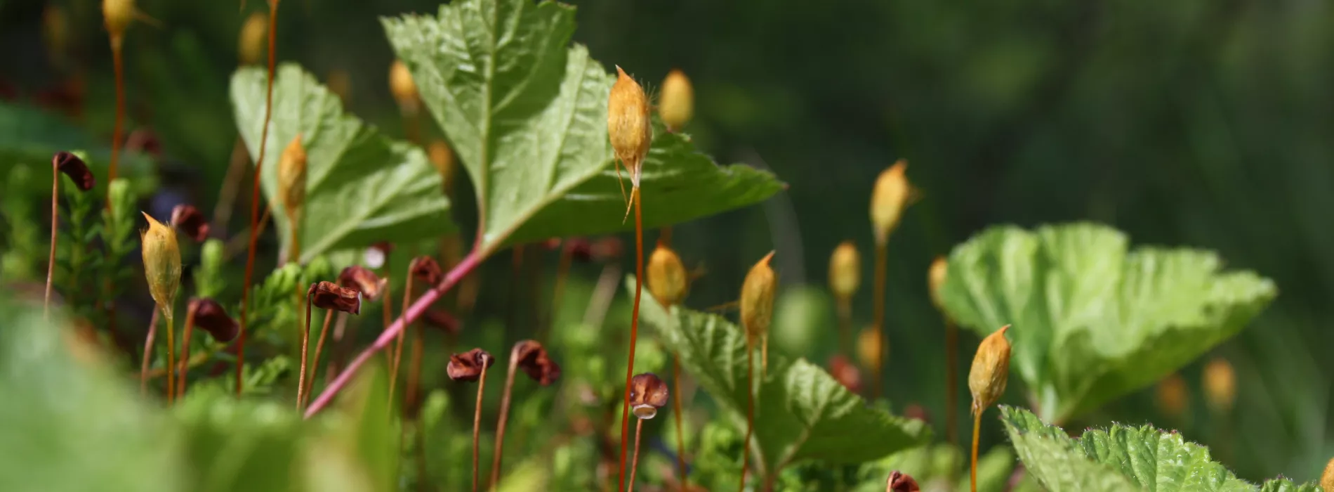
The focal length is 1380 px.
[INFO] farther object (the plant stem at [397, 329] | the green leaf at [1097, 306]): The green leaf
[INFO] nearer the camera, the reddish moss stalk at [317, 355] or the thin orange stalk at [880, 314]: The reddish moss stalk
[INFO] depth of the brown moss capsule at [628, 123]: 8 cm
